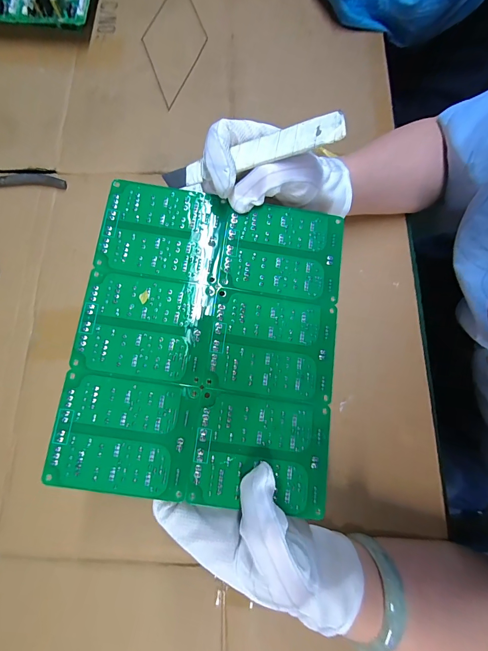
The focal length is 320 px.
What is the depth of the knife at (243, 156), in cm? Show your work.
Edge pixels: (166, 185), (344, 119)
Actual size across the view ≈ 13.7 cm
Size in the image = √((344 − 166)² + (185 − 119)²) = 190 px
Depth = focal length × actual size / size in the image = 320 × 13.7 / 190 = 23.1 cm
